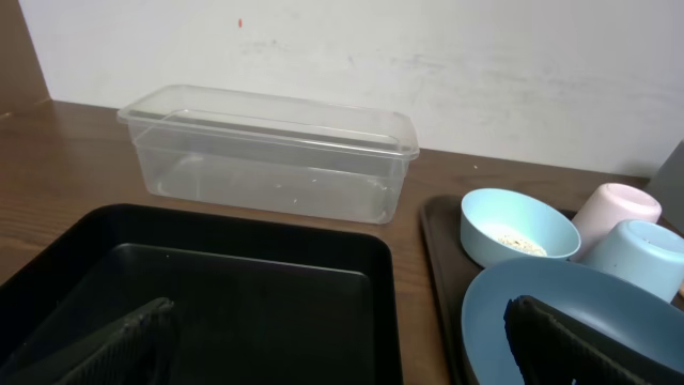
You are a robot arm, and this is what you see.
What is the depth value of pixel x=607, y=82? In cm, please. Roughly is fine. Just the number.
54

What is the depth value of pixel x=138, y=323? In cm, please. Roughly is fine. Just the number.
8

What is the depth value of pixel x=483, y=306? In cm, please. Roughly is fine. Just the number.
28

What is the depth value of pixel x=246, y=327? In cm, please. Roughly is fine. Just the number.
27

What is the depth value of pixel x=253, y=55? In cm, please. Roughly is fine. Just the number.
54

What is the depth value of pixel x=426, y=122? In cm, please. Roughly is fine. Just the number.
59

